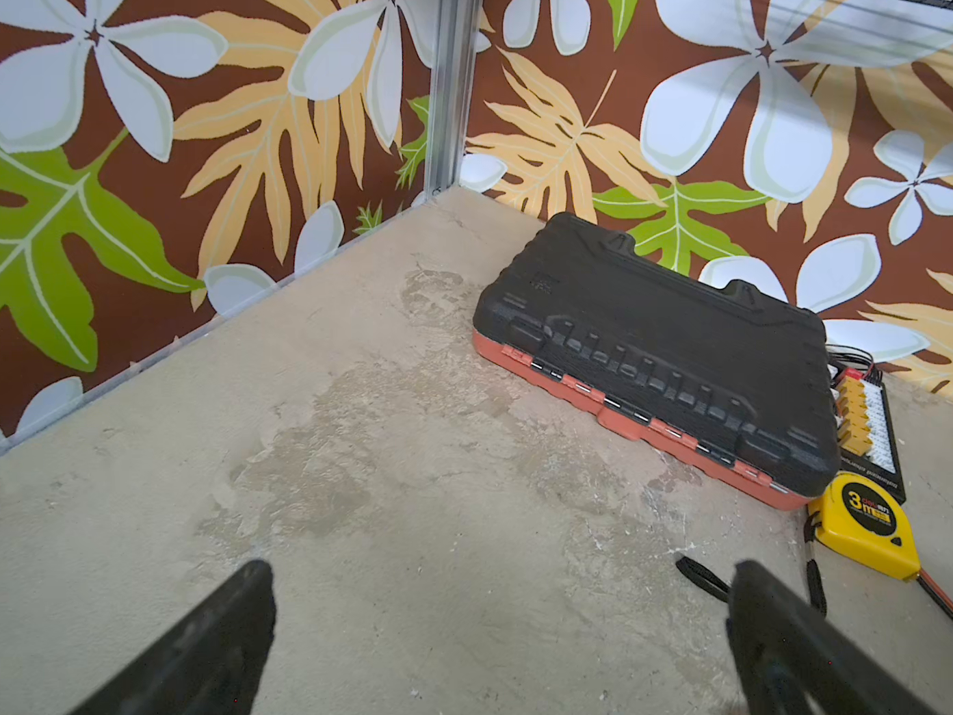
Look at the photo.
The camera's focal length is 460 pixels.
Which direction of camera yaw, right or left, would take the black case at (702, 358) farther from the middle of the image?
left

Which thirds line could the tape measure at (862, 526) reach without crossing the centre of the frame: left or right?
right

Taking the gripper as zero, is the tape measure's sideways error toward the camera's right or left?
right

